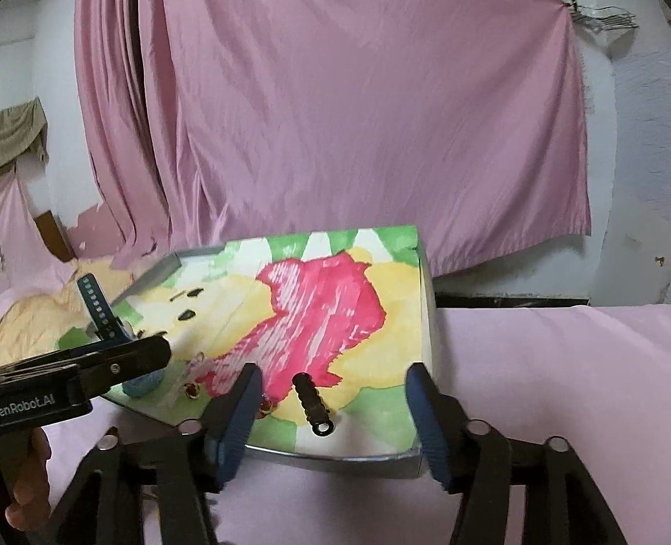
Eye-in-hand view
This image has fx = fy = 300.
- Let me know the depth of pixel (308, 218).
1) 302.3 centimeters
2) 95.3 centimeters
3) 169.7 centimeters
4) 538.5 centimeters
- 2
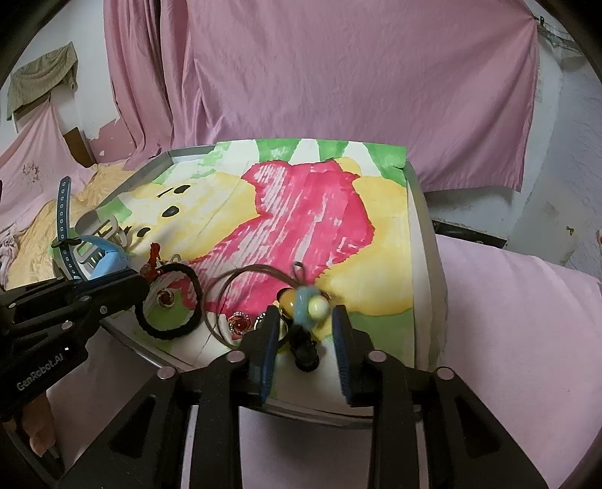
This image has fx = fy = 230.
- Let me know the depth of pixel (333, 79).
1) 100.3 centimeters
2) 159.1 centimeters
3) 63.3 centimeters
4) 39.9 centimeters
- 3
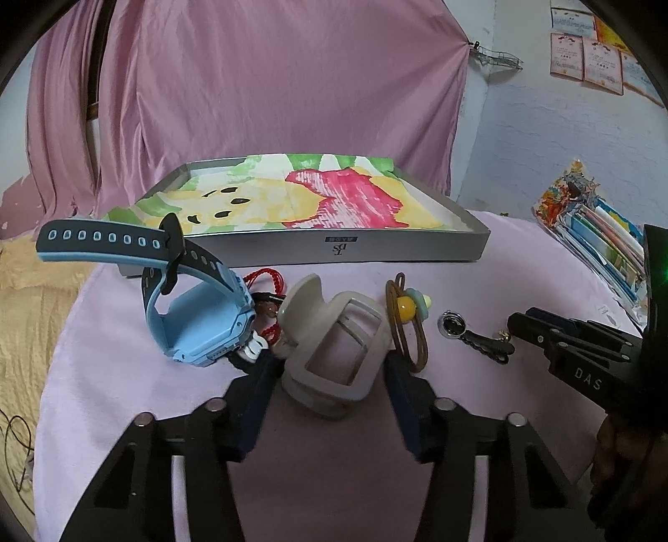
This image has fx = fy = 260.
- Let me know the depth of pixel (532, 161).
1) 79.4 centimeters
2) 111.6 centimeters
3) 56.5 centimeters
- 1
